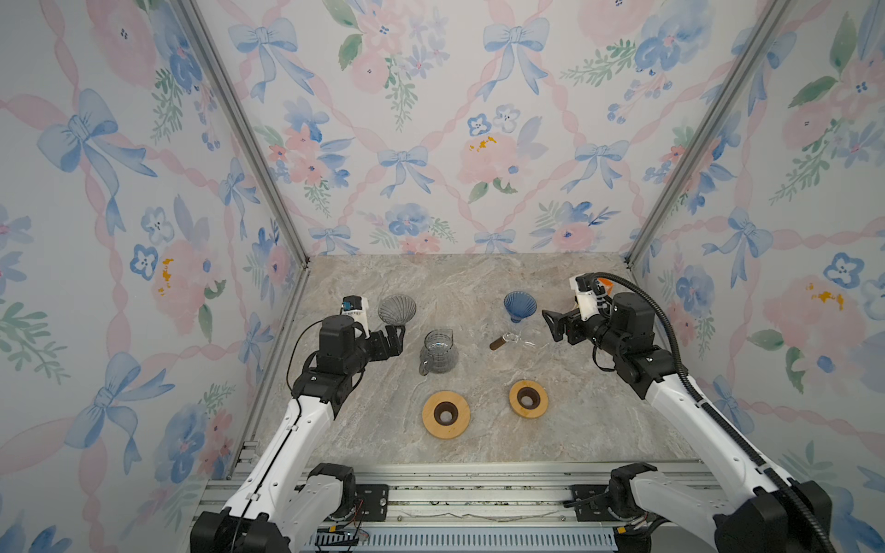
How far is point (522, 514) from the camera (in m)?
0.74
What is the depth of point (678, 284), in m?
1.04
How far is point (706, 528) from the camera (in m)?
0.48
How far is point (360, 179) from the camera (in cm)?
103.5
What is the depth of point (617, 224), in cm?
115.6
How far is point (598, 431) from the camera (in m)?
0.86
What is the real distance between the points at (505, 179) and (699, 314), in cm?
65.8
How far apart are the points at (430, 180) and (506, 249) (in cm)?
38.0
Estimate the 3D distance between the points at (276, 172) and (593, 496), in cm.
117.3
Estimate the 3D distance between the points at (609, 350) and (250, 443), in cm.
86.0
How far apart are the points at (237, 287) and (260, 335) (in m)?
0.18
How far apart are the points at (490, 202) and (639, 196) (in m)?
0.46
